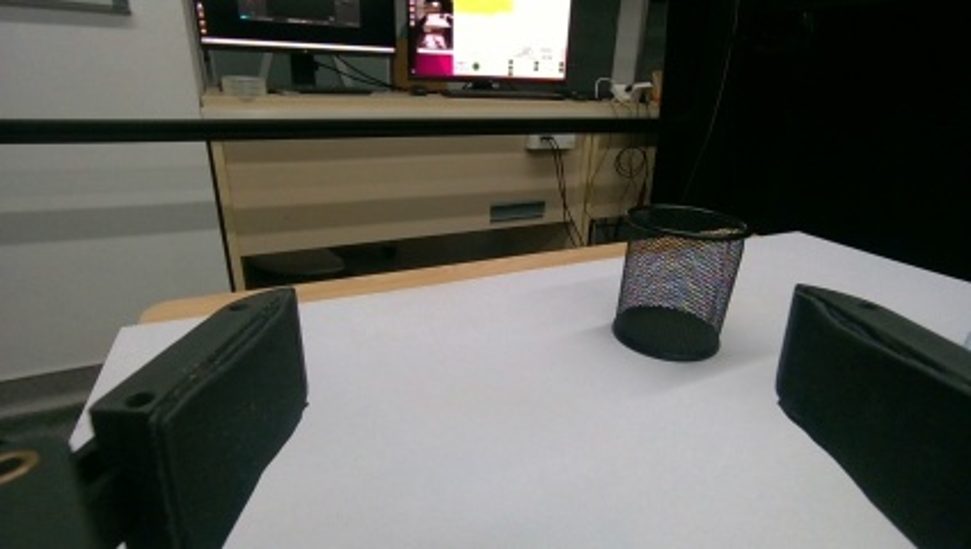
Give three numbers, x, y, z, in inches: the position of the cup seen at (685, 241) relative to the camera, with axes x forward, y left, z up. (13.0, -5.3, 0.8)
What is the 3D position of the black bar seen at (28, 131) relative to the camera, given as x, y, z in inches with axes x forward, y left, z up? (33.1, 30.6, 9.5)
